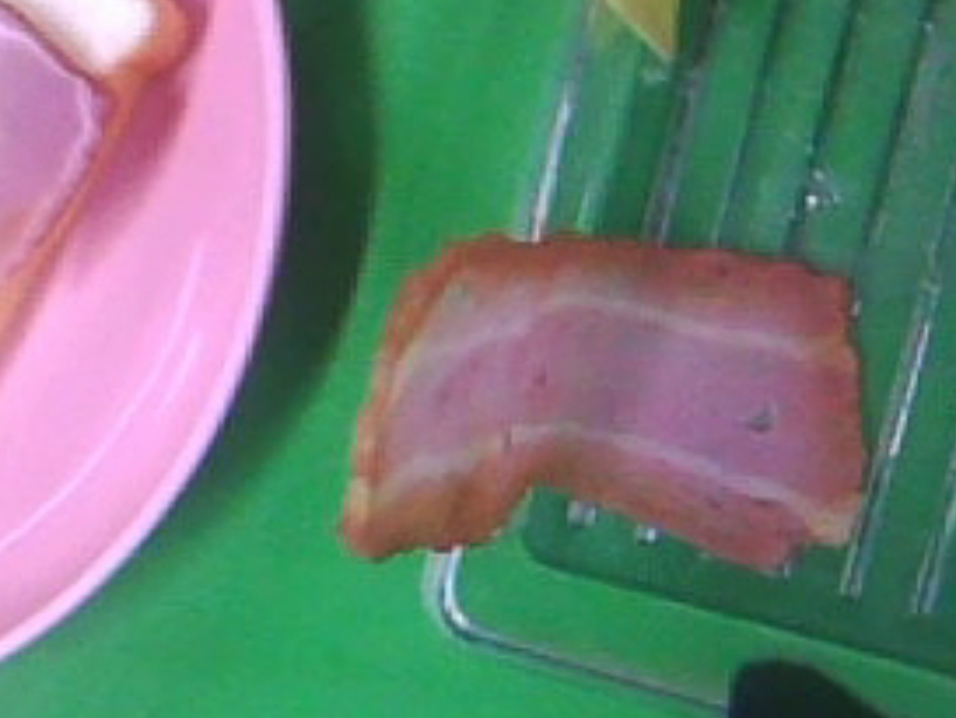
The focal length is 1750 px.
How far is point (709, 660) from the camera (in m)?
0.30
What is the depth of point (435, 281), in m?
0.22
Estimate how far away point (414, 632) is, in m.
0.31
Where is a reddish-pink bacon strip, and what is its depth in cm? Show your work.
Position in the image: (660, 383)
Edges: (602, 505), (609, 239)
Apparent span = sqrt((609 - 602)**2 + (505 - 239)**2) = 266 px
True span ~ 4.4 cm
Distance = focal length * true span / apparent span = 1750 * 4.4 / 266 = 28.9 cm
